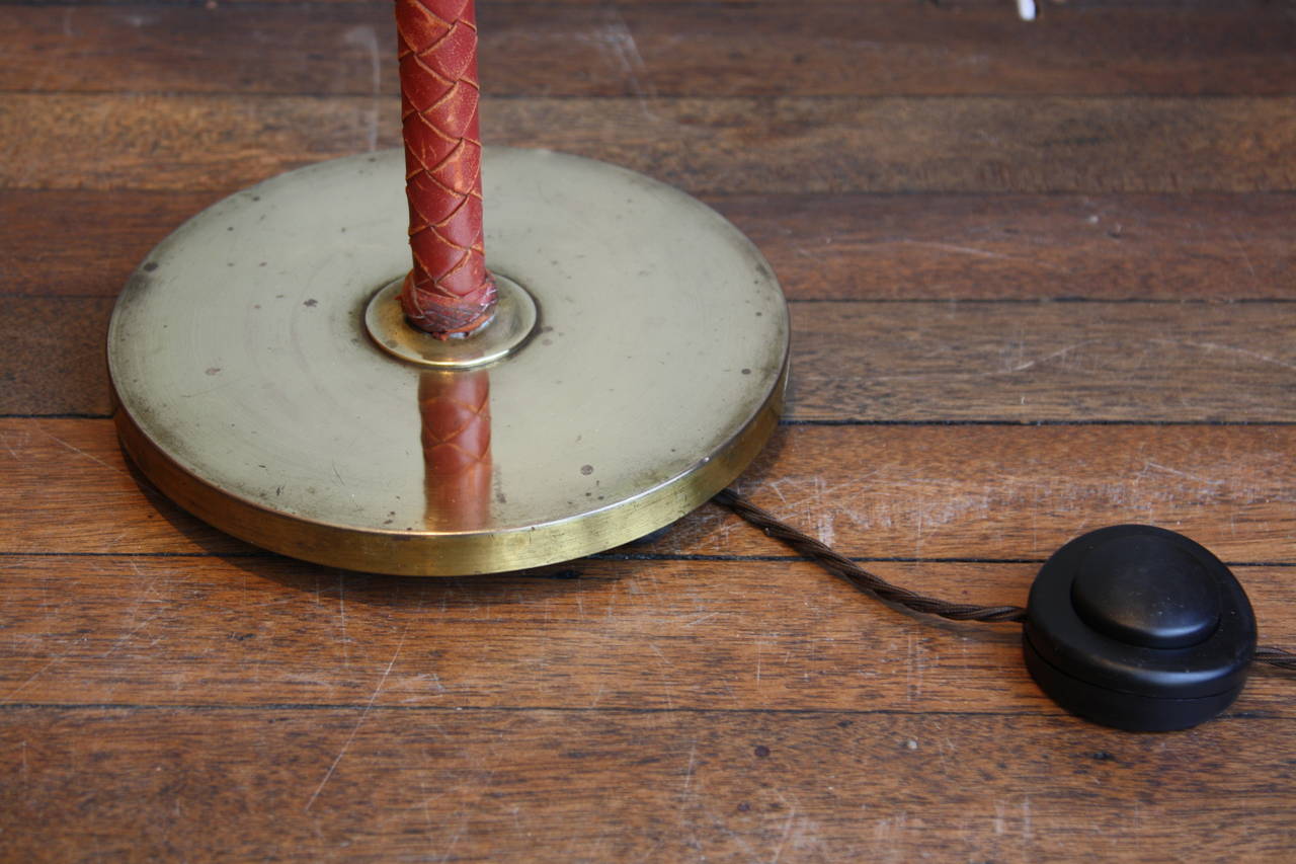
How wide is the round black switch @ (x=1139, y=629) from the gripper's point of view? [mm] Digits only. 67
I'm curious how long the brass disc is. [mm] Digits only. 221
